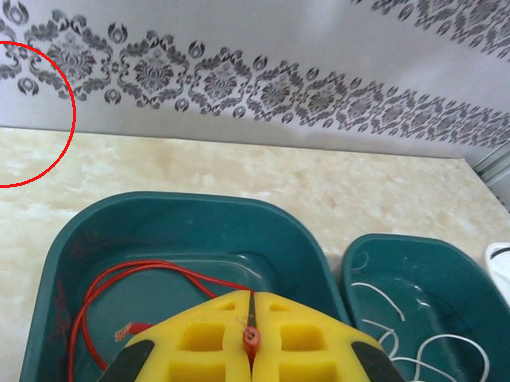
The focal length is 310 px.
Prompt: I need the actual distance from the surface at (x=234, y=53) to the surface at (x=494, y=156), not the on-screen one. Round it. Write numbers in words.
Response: Fifty-seven centimetres.

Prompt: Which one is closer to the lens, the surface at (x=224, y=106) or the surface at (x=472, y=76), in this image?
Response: The surface at (x=224, y=106).

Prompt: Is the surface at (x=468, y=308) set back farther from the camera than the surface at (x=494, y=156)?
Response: Nope.

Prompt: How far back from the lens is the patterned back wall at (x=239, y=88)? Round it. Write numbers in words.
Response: Thirty centimetres.

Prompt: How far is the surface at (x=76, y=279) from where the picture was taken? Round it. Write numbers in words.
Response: Eighteen centimetres.

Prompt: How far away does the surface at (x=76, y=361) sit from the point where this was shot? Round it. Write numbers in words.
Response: Eighteen centimetres.

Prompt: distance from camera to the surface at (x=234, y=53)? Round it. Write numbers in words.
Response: Twenty-seven centimetres.

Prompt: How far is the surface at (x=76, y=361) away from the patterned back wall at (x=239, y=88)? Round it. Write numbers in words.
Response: Twenty-five centimetres.

